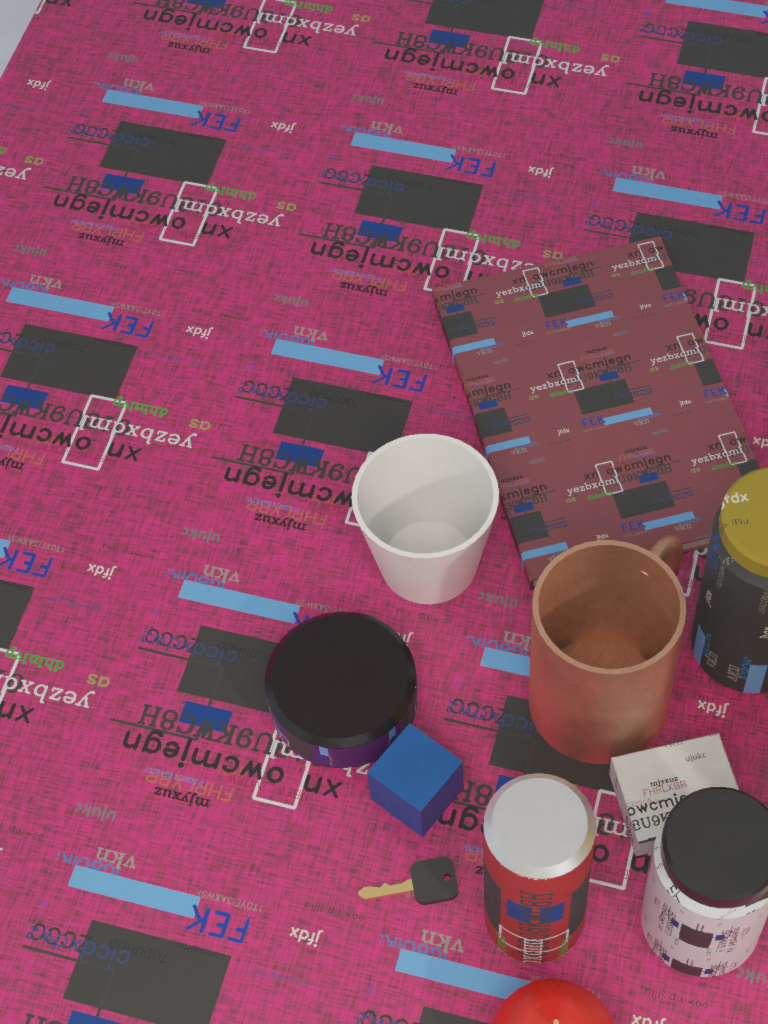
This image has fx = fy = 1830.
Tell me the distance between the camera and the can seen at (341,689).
1.013 metres.

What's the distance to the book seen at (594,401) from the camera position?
1.134 metres.

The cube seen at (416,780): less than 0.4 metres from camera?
Nope.

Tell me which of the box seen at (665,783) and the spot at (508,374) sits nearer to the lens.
The box seen at (665,783).

